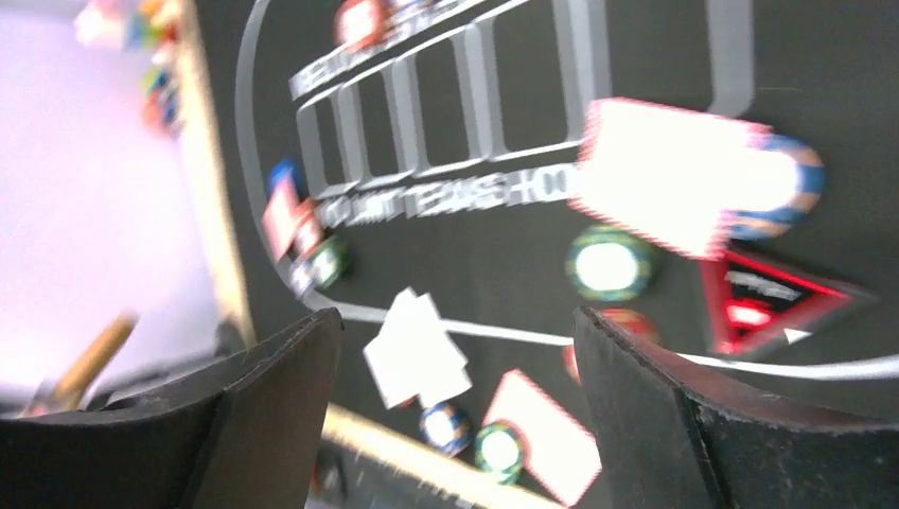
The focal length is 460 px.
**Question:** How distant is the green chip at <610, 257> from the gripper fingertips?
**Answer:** 140 mm

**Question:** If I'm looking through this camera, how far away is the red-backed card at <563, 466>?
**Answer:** 327 mm

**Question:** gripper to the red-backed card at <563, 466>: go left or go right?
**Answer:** Right

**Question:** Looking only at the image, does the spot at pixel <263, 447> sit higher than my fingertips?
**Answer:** No

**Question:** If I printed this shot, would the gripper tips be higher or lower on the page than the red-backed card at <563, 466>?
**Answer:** Higher

